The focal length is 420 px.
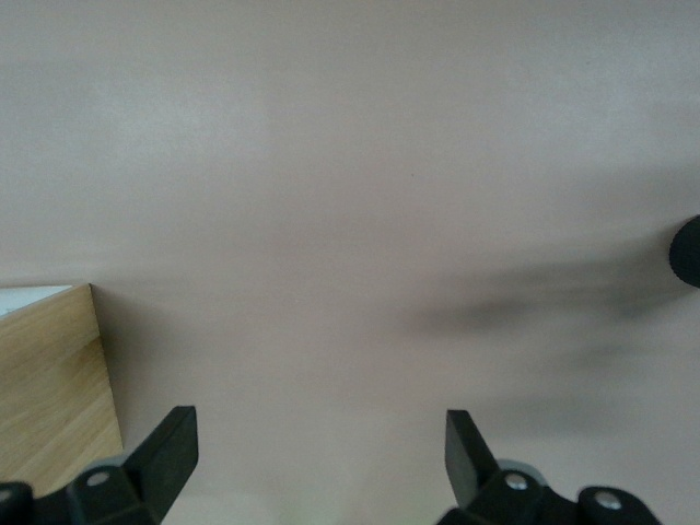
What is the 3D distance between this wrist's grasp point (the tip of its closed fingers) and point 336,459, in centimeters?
50.0

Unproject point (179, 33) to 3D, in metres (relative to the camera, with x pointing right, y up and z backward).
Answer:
(-0.203, 0.271, -0.492)

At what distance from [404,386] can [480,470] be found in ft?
1.563

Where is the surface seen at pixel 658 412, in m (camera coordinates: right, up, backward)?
(0.425, -0.206, -0.582)

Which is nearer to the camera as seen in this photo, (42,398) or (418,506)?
(42,398)

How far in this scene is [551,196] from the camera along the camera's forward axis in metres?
0.522

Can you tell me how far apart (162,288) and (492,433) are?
498 millimetres

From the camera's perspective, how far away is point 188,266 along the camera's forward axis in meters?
0.553

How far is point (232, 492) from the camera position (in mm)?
628

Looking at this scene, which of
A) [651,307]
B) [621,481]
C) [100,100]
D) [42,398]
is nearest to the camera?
[42,398]

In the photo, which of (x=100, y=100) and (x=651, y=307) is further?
(x=651, y=307)

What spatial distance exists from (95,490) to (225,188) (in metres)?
0.465

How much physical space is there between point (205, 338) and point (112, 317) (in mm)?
129

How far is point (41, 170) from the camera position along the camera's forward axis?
53.0 centimetres

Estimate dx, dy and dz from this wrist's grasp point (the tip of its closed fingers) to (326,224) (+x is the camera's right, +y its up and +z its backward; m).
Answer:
(-0.022, 0.110, -0.373)

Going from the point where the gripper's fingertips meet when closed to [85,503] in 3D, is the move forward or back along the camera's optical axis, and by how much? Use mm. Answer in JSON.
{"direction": "back", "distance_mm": 67}

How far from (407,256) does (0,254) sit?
53.7 cm

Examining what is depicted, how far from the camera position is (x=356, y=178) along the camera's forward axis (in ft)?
1.717

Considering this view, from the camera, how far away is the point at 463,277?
547 mm

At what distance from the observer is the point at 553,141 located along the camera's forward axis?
0.508m

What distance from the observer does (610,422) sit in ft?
1.926

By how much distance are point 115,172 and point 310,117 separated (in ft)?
0.837

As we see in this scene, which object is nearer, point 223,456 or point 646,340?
point 646,340

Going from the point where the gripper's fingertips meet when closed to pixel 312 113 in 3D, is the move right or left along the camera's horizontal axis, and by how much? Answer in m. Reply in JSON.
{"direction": "left", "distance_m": 0.038}

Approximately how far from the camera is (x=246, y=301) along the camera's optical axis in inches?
22.11

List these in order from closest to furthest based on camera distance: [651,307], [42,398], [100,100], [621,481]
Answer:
[42,398]
[100,100]
[651,307]
[621,481]

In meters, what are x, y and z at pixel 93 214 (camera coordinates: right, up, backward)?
(-0.334, 0.064, -0.541)
